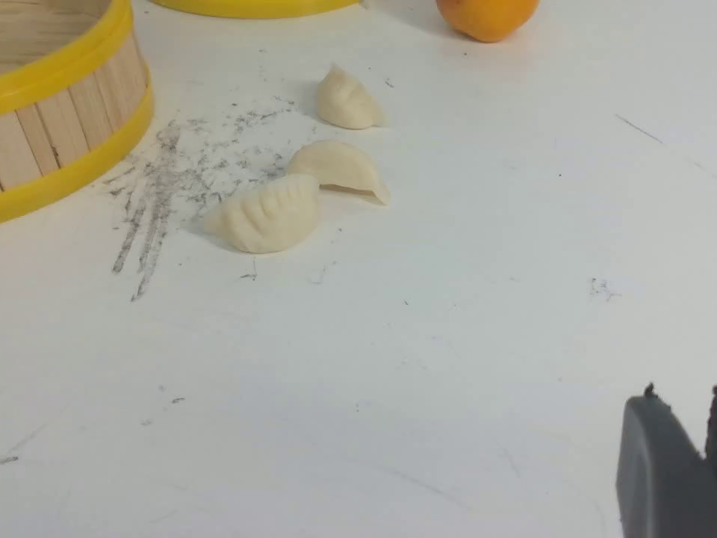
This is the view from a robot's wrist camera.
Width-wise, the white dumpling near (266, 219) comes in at 0.03 m.
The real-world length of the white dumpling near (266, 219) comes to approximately 0.05 m.
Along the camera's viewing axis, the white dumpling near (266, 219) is 0.31 m out.
